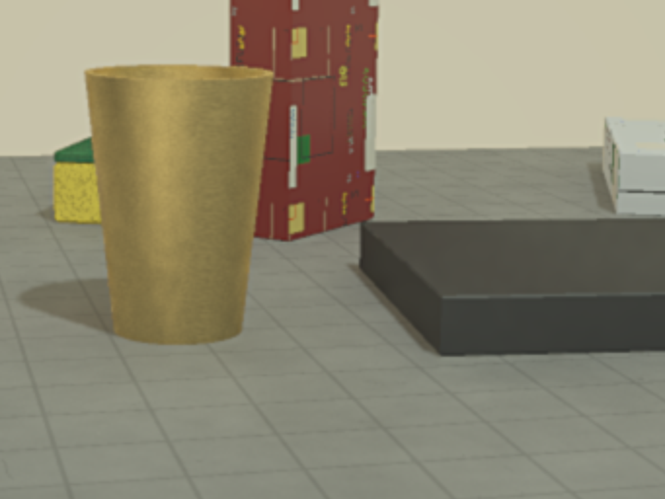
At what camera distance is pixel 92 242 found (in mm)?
836

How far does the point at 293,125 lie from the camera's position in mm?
838

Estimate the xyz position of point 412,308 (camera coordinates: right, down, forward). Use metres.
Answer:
(0.033, 0.024, 0.668)

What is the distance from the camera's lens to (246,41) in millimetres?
842

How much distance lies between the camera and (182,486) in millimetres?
471

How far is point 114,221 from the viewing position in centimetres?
62.8

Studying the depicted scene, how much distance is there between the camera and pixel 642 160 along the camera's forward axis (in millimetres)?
946

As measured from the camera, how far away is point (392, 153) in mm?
1206

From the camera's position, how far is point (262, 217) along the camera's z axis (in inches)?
33.59

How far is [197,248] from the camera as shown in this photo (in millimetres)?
622
